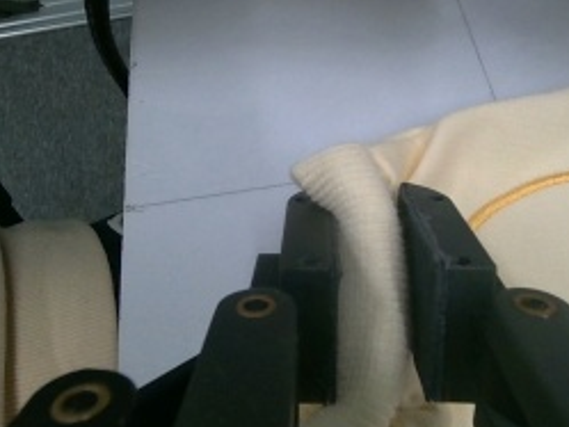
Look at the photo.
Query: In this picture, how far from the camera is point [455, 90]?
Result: I'd say 14.3 cm.
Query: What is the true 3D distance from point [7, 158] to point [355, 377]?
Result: My estimate is 99.8 cm.
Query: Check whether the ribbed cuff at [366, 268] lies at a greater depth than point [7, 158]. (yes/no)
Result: No
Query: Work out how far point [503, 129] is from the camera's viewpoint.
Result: 10.1 cm or so.
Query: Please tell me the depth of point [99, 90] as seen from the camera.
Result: Close to 96.6 cm.
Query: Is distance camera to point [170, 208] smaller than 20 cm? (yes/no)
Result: Yes
